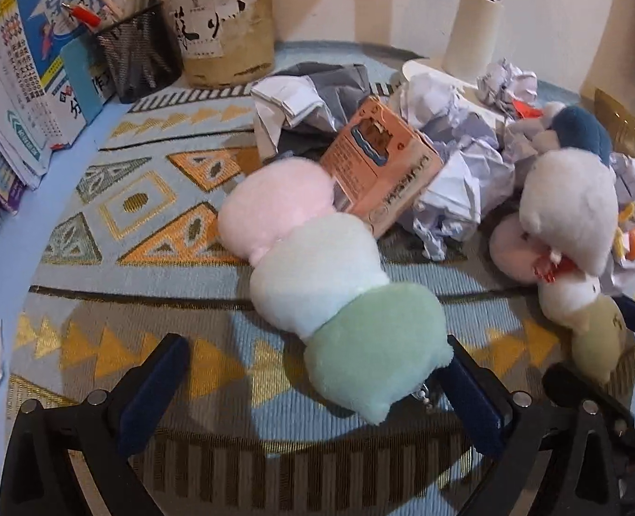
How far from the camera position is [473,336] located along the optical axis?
0.366ft

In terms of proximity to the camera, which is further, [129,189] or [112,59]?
[112,59]

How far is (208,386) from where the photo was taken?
100 mm

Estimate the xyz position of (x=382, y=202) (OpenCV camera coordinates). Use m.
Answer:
(0.027, -0.023, 0.113)

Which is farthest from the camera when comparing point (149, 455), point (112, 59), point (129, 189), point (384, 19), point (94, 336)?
point (384, 19)

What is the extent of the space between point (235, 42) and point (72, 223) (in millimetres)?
195

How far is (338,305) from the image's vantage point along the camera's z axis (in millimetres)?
90

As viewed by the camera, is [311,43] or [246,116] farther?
[311,43]

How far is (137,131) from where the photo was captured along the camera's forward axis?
0.191m

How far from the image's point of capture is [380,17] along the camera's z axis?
0.760 ft

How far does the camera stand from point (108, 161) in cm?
17.0

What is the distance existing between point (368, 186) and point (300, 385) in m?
0.084

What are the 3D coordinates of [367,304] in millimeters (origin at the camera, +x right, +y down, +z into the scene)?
(16, 14, 88)

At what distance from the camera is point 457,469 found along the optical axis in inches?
3.21

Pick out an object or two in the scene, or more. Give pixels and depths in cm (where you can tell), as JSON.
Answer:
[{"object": "white lamp post", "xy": [474, 26]}, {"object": "mesh pen cup", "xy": [138, 54]}, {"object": "brown pen holder", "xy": [227, 26], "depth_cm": 17.1}, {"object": "orange box", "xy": [376, 166], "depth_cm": 11.1}]

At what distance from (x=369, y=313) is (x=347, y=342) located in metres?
0.011

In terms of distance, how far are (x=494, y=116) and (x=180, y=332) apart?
0.275 meters

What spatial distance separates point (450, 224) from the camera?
0.376 feet
